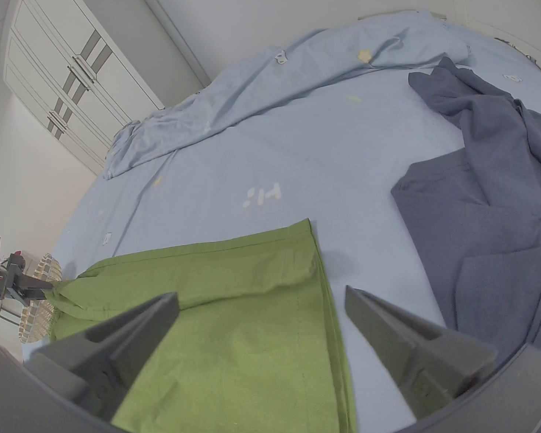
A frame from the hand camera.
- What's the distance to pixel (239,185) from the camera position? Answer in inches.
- 10.4 in
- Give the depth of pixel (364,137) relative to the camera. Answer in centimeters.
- 21.9 cm
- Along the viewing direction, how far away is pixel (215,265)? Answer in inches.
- 7.8 in
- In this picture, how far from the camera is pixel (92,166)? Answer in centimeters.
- 152.7 cm
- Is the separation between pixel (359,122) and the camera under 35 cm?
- Yes
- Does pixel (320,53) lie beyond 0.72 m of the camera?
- No
